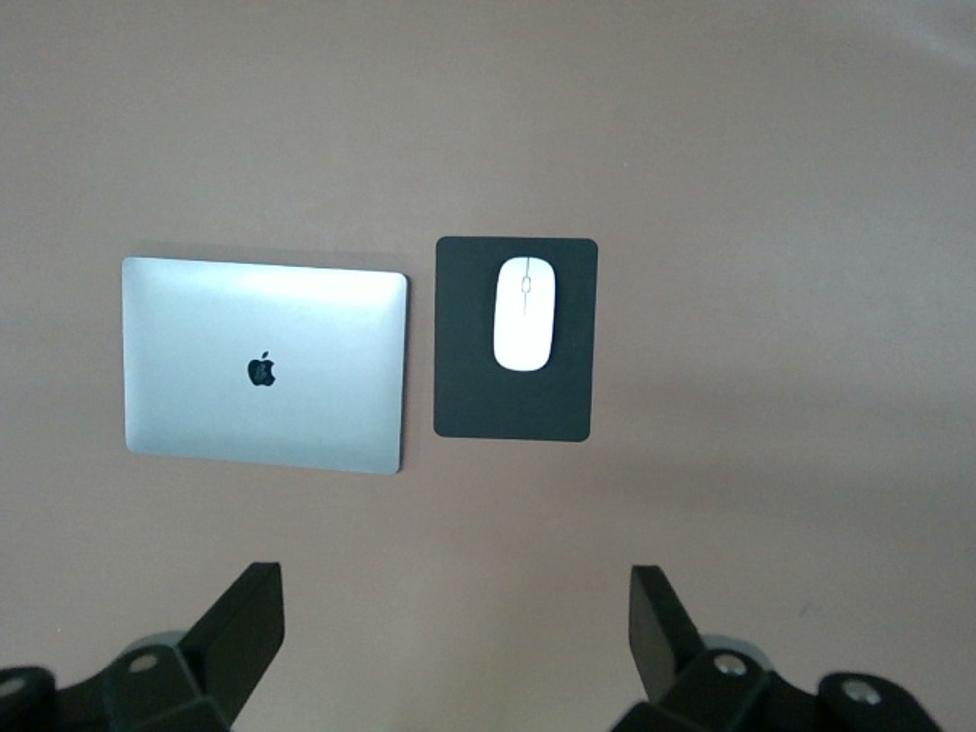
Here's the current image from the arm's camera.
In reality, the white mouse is 60 millimetres wide.
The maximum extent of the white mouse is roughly 114 millimetres.
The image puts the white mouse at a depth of 600 millimetres.
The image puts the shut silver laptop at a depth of 627 millimetres.
